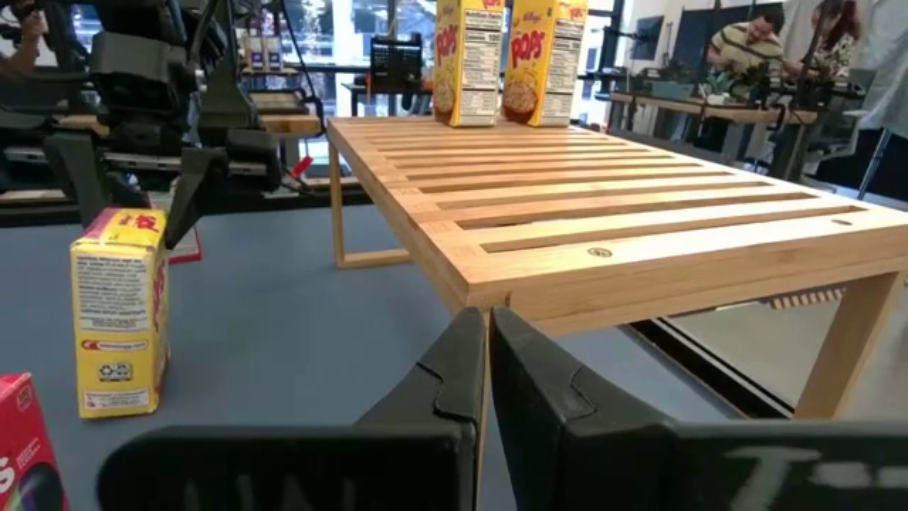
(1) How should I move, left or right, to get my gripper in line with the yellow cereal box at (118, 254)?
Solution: Left
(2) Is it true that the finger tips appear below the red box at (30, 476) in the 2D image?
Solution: No
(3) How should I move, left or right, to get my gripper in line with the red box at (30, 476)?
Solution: Left
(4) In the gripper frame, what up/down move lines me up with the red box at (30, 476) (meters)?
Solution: Down: 0.091 meters
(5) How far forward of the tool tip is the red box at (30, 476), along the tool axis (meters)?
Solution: ~0.042 meters
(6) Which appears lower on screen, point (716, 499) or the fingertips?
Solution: Point (716, 499)
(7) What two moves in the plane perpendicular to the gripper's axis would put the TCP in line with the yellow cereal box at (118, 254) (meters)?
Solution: Left: 0.206 meters, then down: 0.040 meters
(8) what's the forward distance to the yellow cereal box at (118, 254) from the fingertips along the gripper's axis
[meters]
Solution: ~0.155 meters
